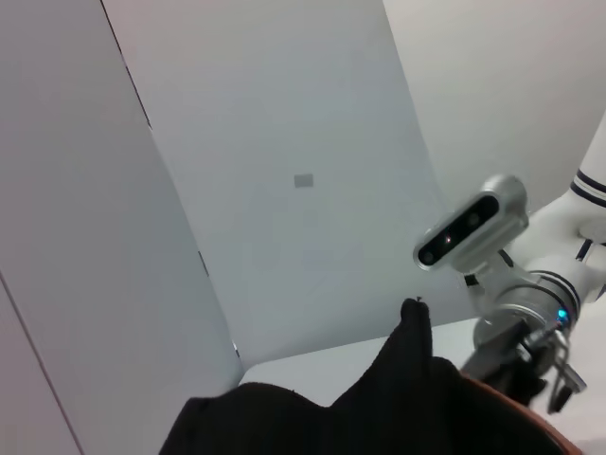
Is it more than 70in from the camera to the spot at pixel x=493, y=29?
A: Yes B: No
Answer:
B: No
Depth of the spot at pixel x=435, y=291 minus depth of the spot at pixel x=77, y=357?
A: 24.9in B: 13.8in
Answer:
B: 13.8in
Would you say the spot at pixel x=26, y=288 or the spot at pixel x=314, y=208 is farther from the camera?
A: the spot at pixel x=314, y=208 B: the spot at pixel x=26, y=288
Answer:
A: the spot at pixel x=314, y=208
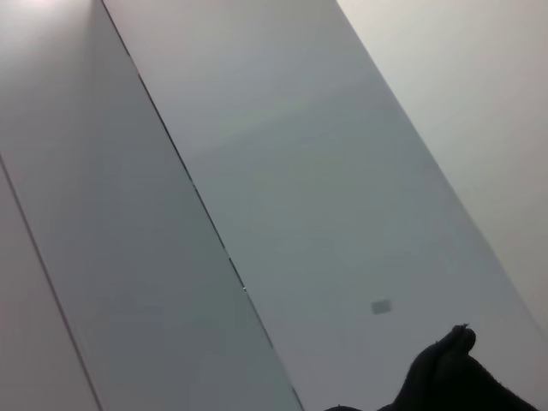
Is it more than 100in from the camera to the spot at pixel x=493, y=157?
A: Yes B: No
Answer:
B: No
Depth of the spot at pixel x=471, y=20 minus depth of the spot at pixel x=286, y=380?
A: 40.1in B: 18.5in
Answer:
B: 18.5in
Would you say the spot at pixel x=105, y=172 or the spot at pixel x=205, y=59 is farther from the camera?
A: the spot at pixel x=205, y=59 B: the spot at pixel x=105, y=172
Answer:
A: the spot at pixel x=205, y=59
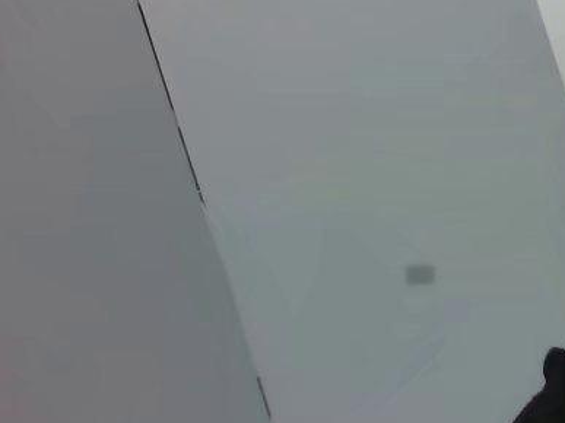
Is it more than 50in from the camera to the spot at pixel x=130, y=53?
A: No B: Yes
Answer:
A: No
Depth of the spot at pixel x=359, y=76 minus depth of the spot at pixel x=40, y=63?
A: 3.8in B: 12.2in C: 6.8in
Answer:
C: 6.8in
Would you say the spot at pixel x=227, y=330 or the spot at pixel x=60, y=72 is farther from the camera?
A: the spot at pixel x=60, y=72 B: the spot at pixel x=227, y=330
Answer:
B: the spot at pixel x=227, y=330
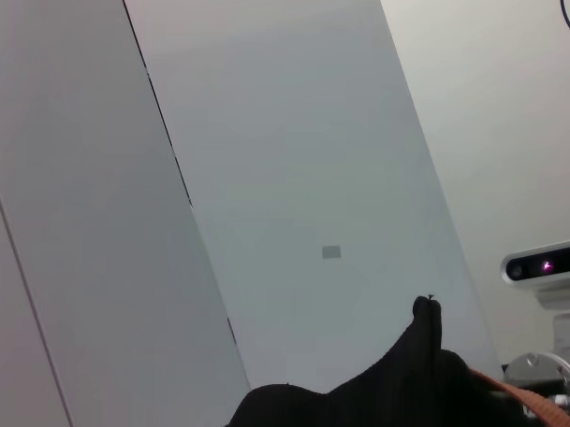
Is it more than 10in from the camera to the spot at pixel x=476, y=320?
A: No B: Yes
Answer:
B: Yes
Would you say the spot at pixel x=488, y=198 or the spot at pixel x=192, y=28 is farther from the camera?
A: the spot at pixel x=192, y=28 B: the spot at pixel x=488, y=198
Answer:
B: the spot at pixel x=488, y=198
